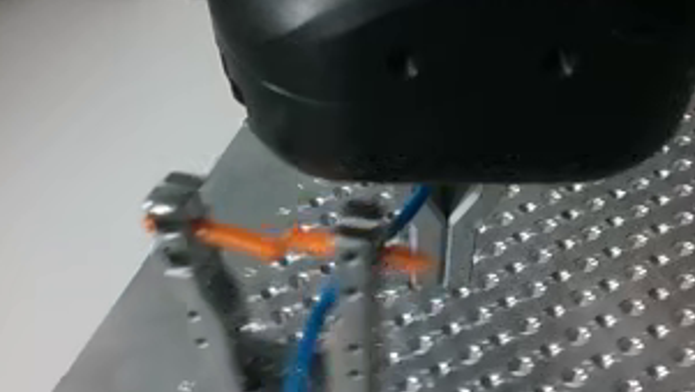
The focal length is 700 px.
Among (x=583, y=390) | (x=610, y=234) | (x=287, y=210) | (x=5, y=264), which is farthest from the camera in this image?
(x=5, y=264)

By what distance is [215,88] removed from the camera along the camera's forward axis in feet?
5.49

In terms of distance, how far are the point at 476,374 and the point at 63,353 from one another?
1.05m

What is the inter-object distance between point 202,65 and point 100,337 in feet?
5.00

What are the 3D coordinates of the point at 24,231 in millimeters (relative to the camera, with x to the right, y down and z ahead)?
(-611, 69, 1372)

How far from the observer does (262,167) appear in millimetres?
368

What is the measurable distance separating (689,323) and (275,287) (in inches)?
6.76

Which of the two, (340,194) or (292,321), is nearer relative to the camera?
(292,321)

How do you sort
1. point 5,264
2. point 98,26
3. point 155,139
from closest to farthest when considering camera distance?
point 5,264, point 155,139, point 98,26

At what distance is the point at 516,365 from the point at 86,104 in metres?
1.57

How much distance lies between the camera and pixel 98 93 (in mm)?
1693

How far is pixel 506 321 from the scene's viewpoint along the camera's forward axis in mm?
282

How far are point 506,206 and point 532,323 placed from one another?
0.236 feet

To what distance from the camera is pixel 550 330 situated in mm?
277

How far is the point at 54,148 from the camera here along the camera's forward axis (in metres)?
1.55

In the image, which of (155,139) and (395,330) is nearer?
(395,330)

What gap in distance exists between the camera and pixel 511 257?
1.004ft

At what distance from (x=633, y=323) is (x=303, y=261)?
142mm

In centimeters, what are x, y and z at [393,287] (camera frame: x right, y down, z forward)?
(2.0, 3.9, 29.9)

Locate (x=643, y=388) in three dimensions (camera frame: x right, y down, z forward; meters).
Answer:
(0.110, 0.072, 0.254)

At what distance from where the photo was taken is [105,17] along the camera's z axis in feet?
6.40

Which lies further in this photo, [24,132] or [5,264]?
[24,132]

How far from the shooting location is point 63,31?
1.91 m
